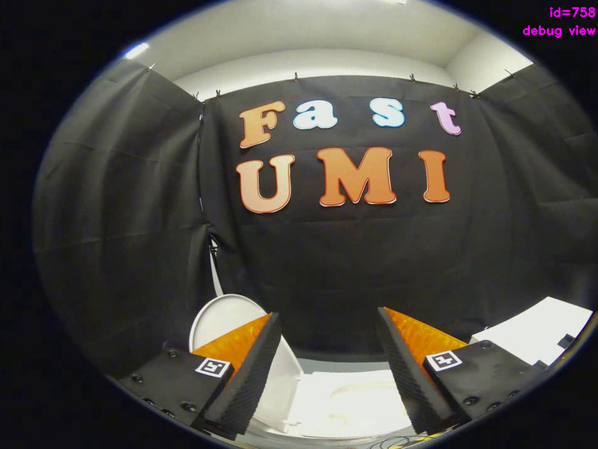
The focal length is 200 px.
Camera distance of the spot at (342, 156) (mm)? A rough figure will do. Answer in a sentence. It's roughly 960 mm from the lens.
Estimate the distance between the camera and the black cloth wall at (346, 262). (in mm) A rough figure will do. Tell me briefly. Approximately 1069 mm.
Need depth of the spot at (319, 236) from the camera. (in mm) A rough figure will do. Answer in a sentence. The camera is 1088 mm from the spot at (319, 236).
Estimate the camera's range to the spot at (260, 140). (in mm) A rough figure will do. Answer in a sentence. The spot at (260, 140) sits about 1056 mm away.
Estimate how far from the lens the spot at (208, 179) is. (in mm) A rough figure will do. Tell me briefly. Somewhere near 1212 mm.
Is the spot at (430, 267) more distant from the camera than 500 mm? yep
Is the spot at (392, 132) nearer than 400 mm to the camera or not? nope
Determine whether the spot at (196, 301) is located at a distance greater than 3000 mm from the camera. nope
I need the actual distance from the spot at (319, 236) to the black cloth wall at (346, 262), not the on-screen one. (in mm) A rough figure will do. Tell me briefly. Close to 220 mm.
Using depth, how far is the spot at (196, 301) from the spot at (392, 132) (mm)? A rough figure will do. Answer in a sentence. It comes to 1737 mm.
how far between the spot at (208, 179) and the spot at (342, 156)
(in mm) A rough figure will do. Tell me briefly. Just about 865 mm.
